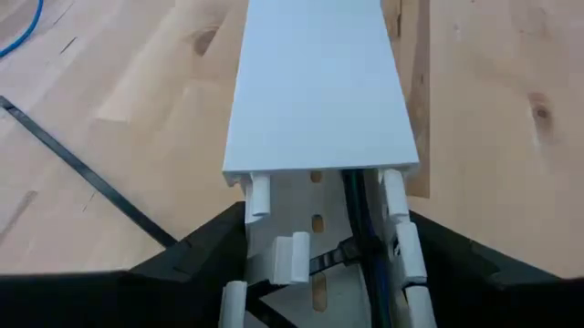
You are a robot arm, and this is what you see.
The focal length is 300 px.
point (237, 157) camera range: 3.4 inches
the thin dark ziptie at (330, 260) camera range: 3.9 inches
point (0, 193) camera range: 4.8 inches
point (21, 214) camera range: 4.6 inches
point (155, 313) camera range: 1.7 inches
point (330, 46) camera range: 4.3 inches
